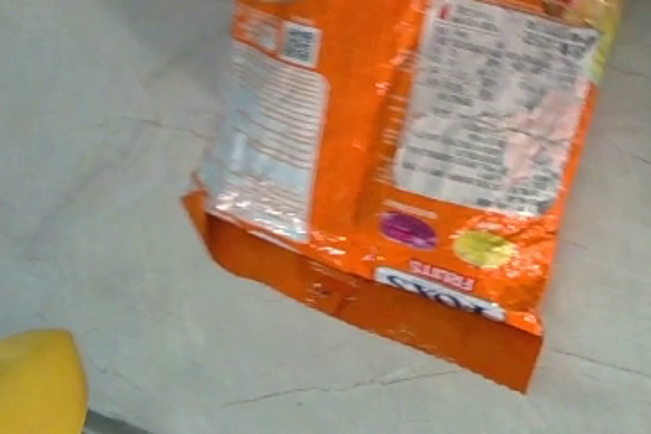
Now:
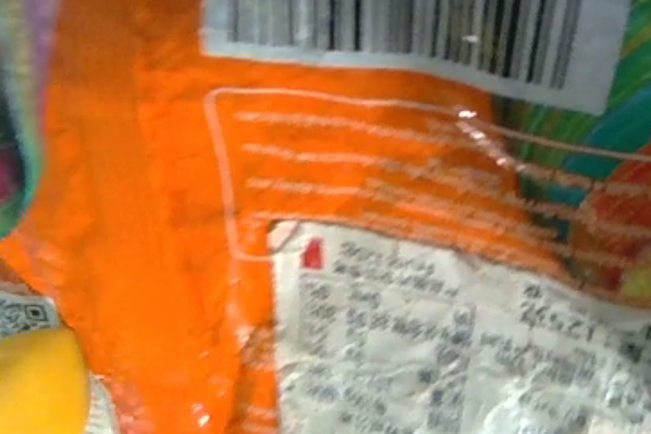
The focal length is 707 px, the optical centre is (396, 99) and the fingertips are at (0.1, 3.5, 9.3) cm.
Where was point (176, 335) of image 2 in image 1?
[375, 48]
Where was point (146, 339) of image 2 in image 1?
[361, 50]
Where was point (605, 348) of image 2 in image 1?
[555, 50]
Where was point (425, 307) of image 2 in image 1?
[485, 38]
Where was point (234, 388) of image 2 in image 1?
[387, 88]
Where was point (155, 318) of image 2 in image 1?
[369, 37]
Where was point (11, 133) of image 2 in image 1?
out of view
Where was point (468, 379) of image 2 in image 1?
[498, 73]
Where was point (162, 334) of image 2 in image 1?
[369, 47]
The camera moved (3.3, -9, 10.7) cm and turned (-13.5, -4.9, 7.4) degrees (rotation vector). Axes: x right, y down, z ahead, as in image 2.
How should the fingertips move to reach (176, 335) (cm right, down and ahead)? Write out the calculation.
In image 1: (375, 48)
Lens distortion: small
Without the rotation = (375, 48) rotated by (13.5, 4.9, -7.4) degrees = (418, -126)
Shift in y = -126 - 335 = -461 px
Pixels from centre = -126 - 99 = -225 px
Depth = (focal length × move down - pixels from centre × move ahead) / shift = (707 × (-9) - (-225) × 10.7) / (-461) = (-6363 - (-2407.5)) / (-461) = -3955.5 / (-461) = 8.6 cm
Right of the camera = (x - centre x) × depth / focal length = (176 - 396) × 8.6 / 707 = -2.7 cm
Down from the camera = (y - centre y) × depth / focal length = (335 - 99) × 8.6 / 707 = 2.9 cm
Offset = (right, down, depth) - fingertips = (-2.7, 2.9, 8.6) - (0.1, 3.5, 9.3) = (-2.8, -0.6, -0.7) cm
Would the fingertips close on that exact spot? maybe
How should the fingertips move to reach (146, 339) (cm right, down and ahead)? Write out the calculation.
In image 1: (361, 50)
Lens distortion: small
Without the rotation = (361, 50) rotated by (13.5, 4.9, -7.4) degrees = (404, -122)
Shift in y = -122 - 339 = -461 px
Pixels from centre = -122 - 99 = -221 px
Depth = (focal length × move down - pixels from centre × move ahead) / shift = (707 × (-9) - (-221) × 10.7) / (-461) = (-6363 - (-2364.7)) / (-461) = -3998.3 / (-461) = 8.7 cm
Right of the camera = (x - centre x) × depth / focal length = (146 - 396) × 8.7 / 707 = -3.1 cm
Down from the camera = (y - centre y) × depth / focal length = (339 - 99) × 8.7 / 707 = 3.0 cm
Offset = (right, down, depth) - fingertips = (-3.1, 3.0, 8.7) - (0.1, 3.5, 9.3) = (-3.2, -0.5, -0.6) cm
Would the fingertips close on that exact spot? maybe
